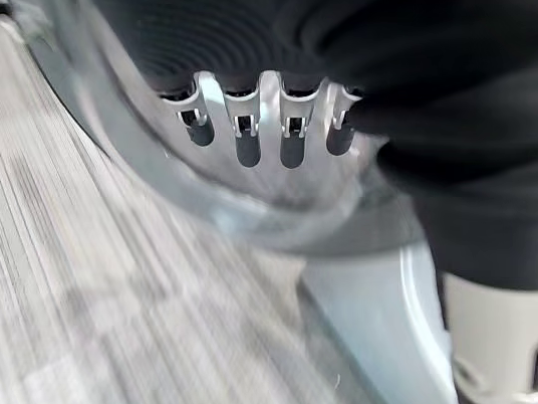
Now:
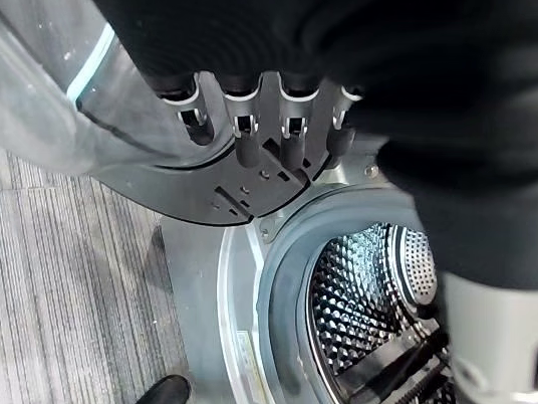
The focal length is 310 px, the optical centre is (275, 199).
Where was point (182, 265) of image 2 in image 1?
[348, 308]
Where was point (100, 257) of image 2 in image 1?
[266, 328]
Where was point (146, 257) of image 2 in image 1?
[300, 314]
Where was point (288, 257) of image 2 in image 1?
hidden
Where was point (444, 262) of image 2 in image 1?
on the gripper
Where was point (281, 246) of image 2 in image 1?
hidden
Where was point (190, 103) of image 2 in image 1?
on the gripper
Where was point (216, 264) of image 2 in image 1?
[397, 291]
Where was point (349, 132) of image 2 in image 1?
on the gripper
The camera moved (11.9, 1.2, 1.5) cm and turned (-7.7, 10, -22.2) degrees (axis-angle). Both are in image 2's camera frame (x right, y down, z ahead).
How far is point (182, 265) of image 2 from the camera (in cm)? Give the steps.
Match in image 1: (348, 308)
Lens distortion: small
Corrected for the turn = (348, 308) rotated by (7.7, -10, 22.2) degrees = (256, 271)
Parallax in x = 256 − 182 = 74 px
Pixels from centre = 256 − 275 = -19 px
Depth = (focal length × move right − pixels from centre × move ahead) / parallax = (310 × 11.9 − (-19) × 1.5) / 74 = (3689 − (-28.5)) / 74 = 3717.5 / 74 = 50.2 cm
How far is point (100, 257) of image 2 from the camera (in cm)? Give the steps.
Match in image 1: (266, 328)
Lens distortion: small
Corrected for the turn = (266, 328) rotated by (7.7, -10, 22.2) degrees = (174, 263)
Parallax in x = 174 − 100 = 74 px
Pixels from centre = 174 − 275 = -101 px
Depth = (focal length × move right − pixels from centre × move ahead) / parallax = (310 × 11.9 − (-101) × 1.5) / 74 = (3689 − (-151.5)) / 74 = 3840.5 / 74 = 51.9 cm
